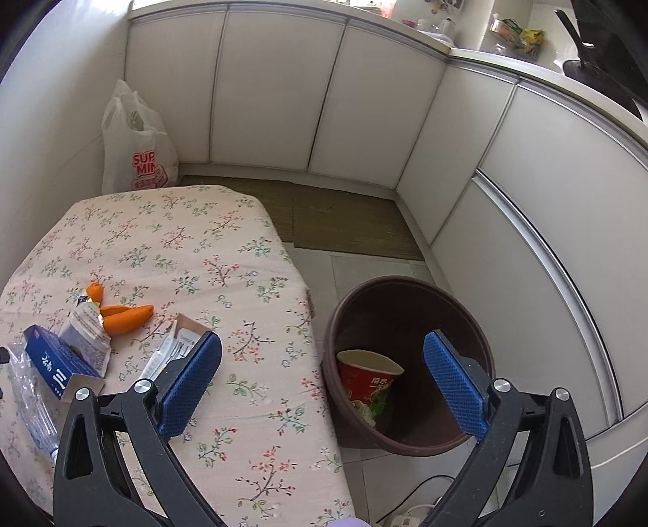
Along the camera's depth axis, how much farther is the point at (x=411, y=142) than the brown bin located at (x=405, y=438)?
Looks like 21.4 in.
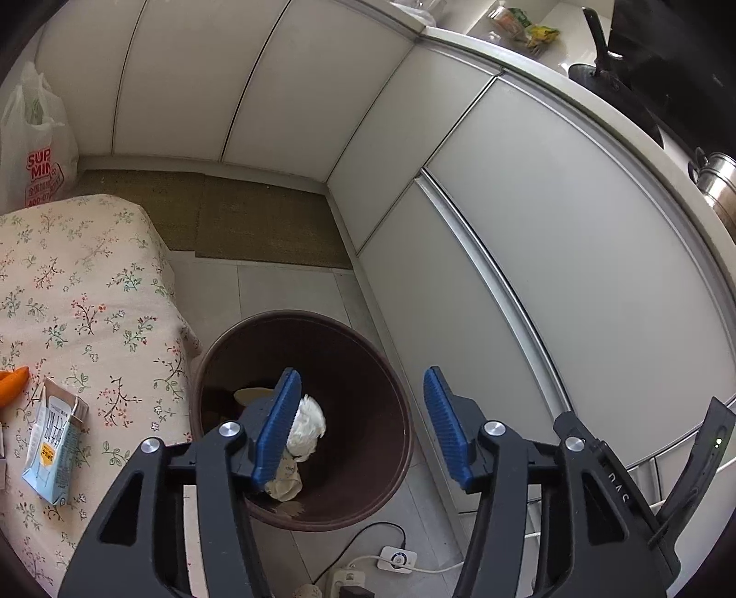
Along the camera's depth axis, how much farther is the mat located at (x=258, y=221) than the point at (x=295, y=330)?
Looks like 18.2 in.
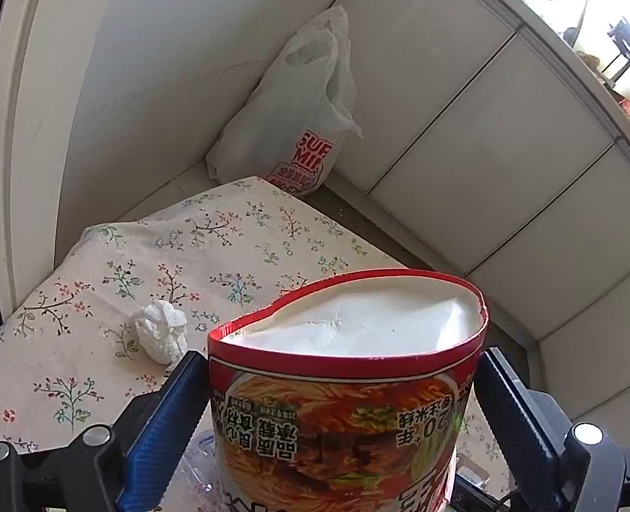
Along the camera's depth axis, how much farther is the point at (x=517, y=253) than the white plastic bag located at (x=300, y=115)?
Looks like 9.5 in.
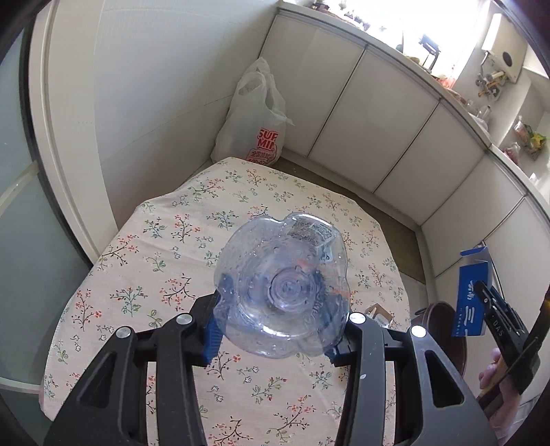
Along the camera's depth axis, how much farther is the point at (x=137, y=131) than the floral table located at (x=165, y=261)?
Looks like 3.2 in.
